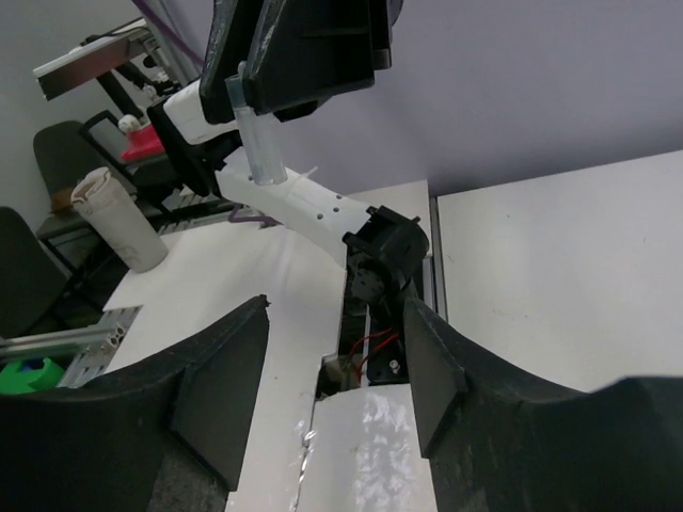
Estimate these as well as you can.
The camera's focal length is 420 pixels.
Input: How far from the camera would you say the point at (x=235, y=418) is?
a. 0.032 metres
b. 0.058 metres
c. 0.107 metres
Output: c.
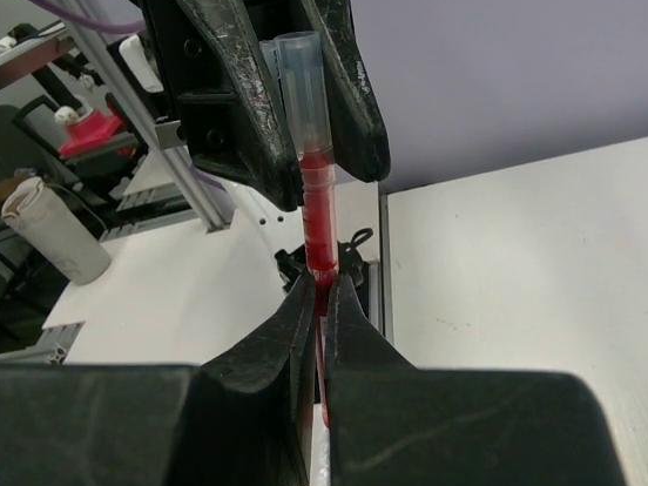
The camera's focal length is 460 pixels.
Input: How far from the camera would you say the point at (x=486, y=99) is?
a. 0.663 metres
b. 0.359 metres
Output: a.
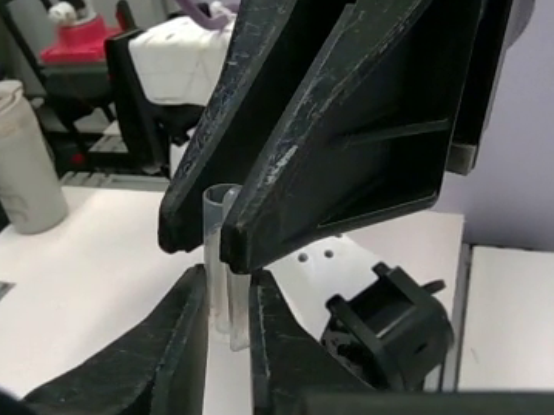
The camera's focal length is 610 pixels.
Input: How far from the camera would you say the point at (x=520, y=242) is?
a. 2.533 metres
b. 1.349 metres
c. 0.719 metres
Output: c.
